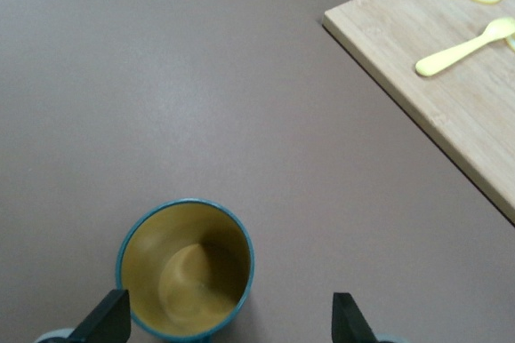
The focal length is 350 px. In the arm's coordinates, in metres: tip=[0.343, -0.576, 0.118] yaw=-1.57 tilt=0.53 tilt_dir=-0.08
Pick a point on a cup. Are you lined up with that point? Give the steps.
Cup: pixel (186, 257)
Where the gripper would land: (235, 323)
Offset right in the image ≈ -0.043 m
Offset up in the image ≈ 0.055 m
Image right, in the arm's axes = (cos(yaw), sin(yaw)) = (cos(-1.57), sin(-1.57)) = (0.001, -1.000)
Image up, in the arm's axes = (-sin(yaw), cos(yaw)) = (1.000, 0.001)
Move = offset right × image right + offset up × image up = -0.043 × (0.001, -1.000) + 0.055 × (1.000, 0.001) = (0.055, 0.043) m
Target = tip + move = (0.343, -0.576) + (0.055, 0.043) = (0.398, -0.533) m
Length of the move = √(0.055² + 0.043²) = 0.070 m
Lined up (within 0.02 m)? 0.070 ≥ 0.02, so no
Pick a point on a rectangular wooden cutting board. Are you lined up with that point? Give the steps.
Rectangular wooden cutting board: pixel (475, 107)
Where the gripper would land: (235, 323)
Offset right in the image ≈ 0.250 m
Offset up in the image ≈ 0.205 m
Image right, in the arm's axes = (cos(yaw), sin(yaw)) = (cos(-1.57), sin(-1.57)) = (0.001, -1.000)
Image up, in the arm's axes = (-sin(yaw), cos(yaw)) = (1.000, 0.001)
Move = offset right × image right + offset up × image up = 0.250 × (0.001, -1.000) + 0.205 × (1.000, 0.001) = (0.205, -0.250) m
Target = tip + move = (0.343, -0.576) + (0.205, -0.250) = (0.548, -0.826) m
Length of the move = √(0.205² + (-0.250)²) = 0.323 m
Lined up (within 0.02 m)? 0.323 ≥ 0.02, so no
